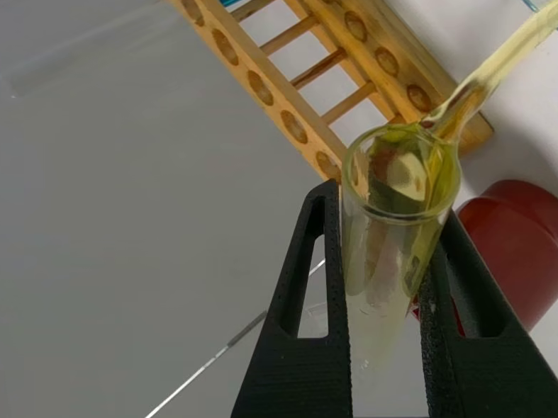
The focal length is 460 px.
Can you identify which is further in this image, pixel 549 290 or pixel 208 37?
pixel 208 37

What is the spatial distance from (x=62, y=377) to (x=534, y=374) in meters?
0.412

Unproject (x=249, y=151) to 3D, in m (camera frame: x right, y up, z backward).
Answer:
(-0.027, 0.056, -0.459)

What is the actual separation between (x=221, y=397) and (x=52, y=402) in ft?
0.442

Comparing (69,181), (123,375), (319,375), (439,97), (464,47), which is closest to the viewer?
(319,375)

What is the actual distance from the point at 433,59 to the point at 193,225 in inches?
10.56

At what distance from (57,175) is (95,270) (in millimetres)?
92

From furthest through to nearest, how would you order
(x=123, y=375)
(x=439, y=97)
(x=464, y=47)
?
(x=123, y=375), (x=439, y=97), (x=464, y=47)

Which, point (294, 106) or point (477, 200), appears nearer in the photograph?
point (294, 106)

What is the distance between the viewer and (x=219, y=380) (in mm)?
413

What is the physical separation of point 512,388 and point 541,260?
0.191 metres

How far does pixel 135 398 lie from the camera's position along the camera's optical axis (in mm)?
402

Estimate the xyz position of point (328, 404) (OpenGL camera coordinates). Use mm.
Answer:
(8, -30, -70)

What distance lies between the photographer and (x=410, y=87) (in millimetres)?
267

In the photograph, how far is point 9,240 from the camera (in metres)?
0.416

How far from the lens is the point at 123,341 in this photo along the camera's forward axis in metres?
0.410

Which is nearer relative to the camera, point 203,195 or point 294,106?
point 294,106

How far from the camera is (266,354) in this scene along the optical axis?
8.0 cm

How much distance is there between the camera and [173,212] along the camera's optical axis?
17.23 inches

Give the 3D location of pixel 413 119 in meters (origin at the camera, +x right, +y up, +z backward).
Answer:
(0.087, 0.057, -0.284)

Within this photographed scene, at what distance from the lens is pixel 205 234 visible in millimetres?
437

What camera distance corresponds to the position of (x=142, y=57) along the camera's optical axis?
1.525 ft

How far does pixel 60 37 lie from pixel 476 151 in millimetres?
395
